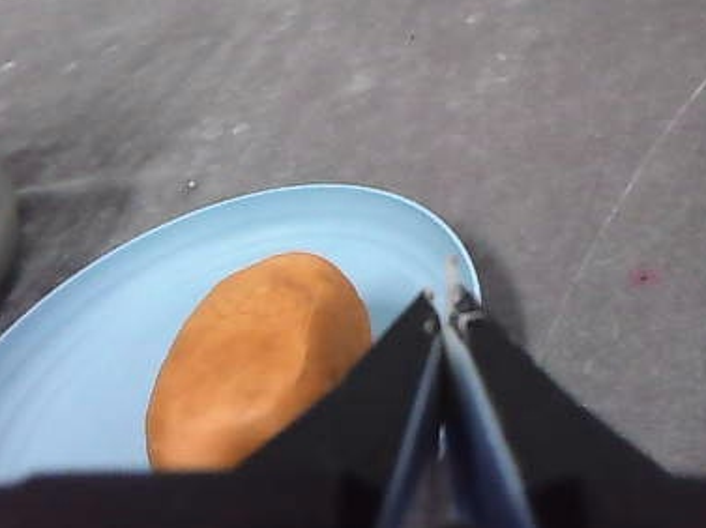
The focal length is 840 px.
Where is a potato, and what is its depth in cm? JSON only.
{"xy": [278, 332], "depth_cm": 24.5}
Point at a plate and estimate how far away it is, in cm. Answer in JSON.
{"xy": [53, 401], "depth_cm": 31.7}
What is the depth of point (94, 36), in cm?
69.5
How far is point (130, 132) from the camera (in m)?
0.522
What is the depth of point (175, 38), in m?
0.641
